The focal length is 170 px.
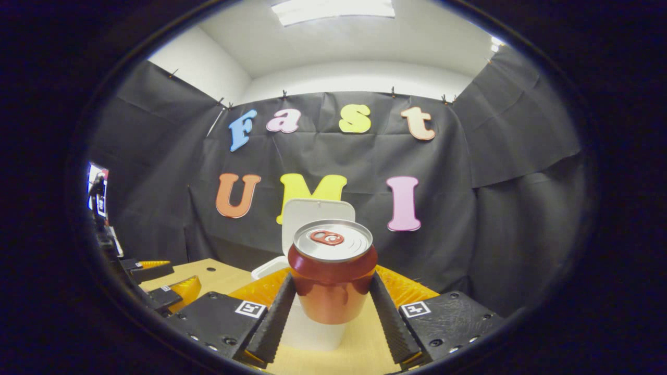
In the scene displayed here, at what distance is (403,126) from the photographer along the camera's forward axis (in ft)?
2.85

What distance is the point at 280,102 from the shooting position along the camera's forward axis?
1036 mm

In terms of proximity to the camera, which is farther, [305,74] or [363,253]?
[305,74]

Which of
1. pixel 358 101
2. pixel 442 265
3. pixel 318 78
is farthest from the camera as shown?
pixel 318 78

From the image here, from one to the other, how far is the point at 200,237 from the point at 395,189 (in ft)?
4.13

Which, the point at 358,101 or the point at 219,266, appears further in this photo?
the point at 358,101

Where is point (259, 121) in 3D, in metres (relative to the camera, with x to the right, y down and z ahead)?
(-0.550, -0.596, 1.008)

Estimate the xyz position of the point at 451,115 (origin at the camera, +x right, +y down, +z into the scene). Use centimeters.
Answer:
(79.8, -60.5, 80.6)

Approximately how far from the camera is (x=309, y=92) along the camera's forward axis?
3.448ft

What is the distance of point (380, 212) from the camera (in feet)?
2.57

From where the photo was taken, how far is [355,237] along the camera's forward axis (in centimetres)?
11.2

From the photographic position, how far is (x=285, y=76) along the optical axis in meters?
1.41

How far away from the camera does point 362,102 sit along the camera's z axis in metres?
0.96

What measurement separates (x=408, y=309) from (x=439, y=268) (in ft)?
2.96

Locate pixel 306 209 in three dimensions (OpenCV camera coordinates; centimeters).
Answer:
(-7.7, 4.8, 43.8)

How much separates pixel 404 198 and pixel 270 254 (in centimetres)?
76.4

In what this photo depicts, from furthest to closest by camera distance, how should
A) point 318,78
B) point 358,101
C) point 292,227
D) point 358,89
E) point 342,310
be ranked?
point 318,78
point 358,89
point 358,101
point 292,227
point 342,310

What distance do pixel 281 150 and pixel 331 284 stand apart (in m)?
0.95

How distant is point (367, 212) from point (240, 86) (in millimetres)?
2138

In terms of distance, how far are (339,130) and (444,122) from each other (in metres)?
0.71

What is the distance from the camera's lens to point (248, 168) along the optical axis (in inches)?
36.03

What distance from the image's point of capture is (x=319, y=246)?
103mm

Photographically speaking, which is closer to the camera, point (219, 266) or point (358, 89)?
point (219, 266)
